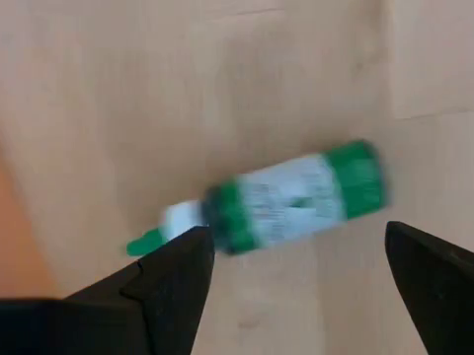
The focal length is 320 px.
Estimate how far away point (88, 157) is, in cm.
14.6
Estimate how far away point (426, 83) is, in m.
0.152
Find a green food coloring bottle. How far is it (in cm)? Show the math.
Location: (278, 205)
Edges: (243, 174), (265, 248)
Apparent span = sqrt((265 - 243)^2 + (248 - 174)^2) = 77 px
Real span: about 3.2 cm
Depth = focal length * real span / apparent span = 320 * 3.2 / 77 = 13.3 cm
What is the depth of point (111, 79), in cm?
13.9
